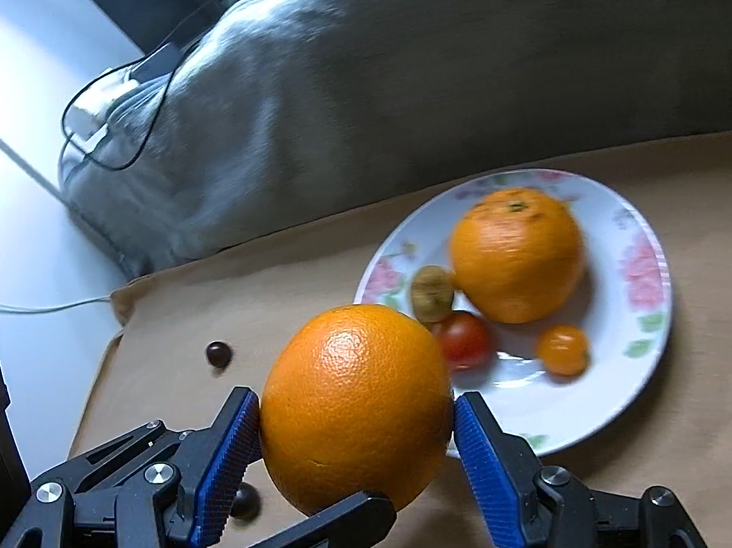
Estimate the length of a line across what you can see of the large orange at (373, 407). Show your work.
Physical span ≈ 5.9 cm
Edge pixels: (260, 414), (453, 403)
Span in pixels = sqrt((453 - 260)^2 + (414 - 403)^2) = 193 px
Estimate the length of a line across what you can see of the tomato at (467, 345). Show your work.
Physical span ≈ 3.1 cm
Edge pixels: (453, 313), (478, 368)
Span in pixels = sqrt((478 - 453)^2 + (368 - 313)^2) = 60 px
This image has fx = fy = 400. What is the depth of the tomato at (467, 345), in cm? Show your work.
Distance = focal length * physical span / span in pixels = 400 * 3.1 / 60 = 20.7 cm
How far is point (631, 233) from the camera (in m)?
0.166
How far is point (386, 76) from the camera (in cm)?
20.9
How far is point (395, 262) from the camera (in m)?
0.252
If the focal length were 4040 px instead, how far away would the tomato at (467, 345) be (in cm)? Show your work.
Distance = focal length * physical span / span in pixels = 4040 * 3.1 / 60 = 208.7 cm
